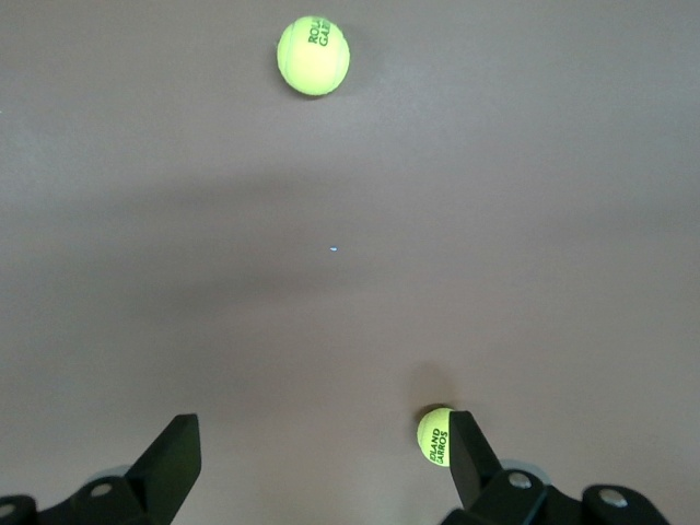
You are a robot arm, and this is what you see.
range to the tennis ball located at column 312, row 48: 37.4 cm.
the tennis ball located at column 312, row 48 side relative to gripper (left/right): Left.
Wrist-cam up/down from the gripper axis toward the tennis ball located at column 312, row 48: Up.
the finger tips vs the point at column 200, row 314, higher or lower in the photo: Lower.
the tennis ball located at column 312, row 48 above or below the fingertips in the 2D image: Above.
